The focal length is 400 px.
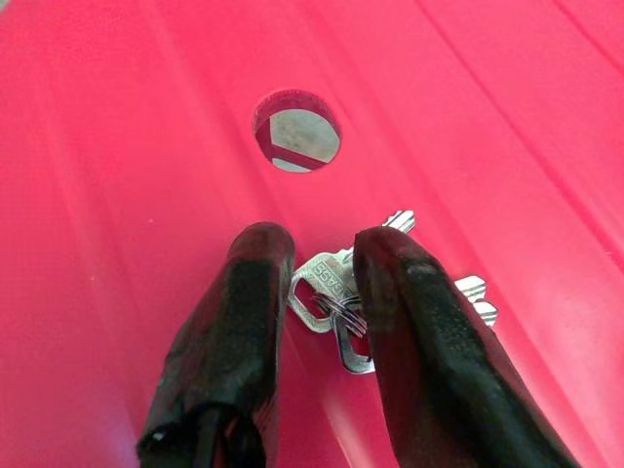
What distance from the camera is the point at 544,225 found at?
118 mm

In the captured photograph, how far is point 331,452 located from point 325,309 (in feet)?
0.122

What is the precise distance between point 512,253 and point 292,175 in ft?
0.232

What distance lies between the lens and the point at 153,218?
117mm

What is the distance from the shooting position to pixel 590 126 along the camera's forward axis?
5.11 inches

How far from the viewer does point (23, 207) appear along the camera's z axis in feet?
0.388

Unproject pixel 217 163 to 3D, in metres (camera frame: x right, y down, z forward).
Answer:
(-0.030, -0.021, 0.123)

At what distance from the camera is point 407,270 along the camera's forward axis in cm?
6.9

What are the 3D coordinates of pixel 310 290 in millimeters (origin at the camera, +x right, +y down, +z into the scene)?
(-1, 18, 118)

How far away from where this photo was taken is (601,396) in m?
0.101

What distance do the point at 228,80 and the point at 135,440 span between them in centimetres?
11.2

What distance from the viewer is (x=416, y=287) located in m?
0.065

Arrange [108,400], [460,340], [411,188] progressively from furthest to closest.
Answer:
[411,188]
[108,400]
[460,340]

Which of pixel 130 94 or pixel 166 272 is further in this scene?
pixel 130 94

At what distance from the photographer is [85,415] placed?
0.098 m

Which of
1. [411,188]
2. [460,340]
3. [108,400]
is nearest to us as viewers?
[460,340]

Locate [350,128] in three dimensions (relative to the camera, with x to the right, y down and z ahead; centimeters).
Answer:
(1.2, -3.4, 12.9)

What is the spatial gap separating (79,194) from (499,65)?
0.486 ft

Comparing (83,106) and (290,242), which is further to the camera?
(83,106)

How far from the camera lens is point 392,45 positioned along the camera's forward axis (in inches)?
5.51

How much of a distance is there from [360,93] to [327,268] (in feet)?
0.204

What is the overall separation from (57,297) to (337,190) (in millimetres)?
87
